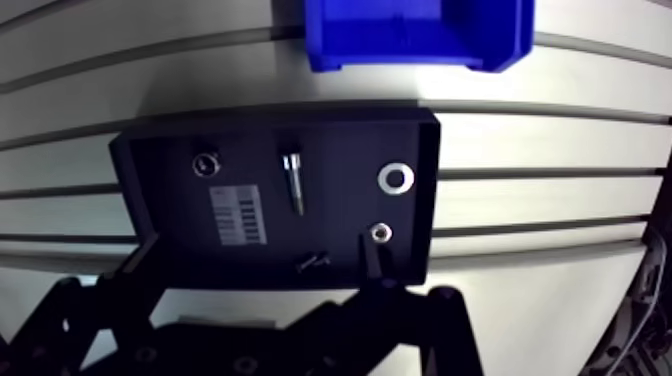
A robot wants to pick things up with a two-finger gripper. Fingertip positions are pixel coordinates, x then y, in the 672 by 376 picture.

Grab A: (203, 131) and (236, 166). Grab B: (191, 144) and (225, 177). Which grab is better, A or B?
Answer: B

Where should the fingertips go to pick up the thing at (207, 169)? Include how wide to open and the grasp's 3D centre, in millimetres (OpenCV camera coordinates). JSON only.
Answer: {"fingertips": [[175, 146], [247, 171]], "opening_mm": 54, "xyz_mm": [-81, -26, 248]}

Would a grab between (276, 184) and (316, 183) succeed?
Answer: Yes

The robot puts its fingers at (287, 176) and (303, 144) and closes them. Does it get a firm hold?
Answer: No

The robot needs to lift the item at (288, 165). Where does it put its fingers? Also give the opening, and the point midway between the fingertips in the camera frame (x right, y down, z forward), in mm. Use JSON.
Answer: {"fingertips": [[270, 181], [321, 181]], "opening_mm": 34, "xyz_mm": [-24, -11, 255]}

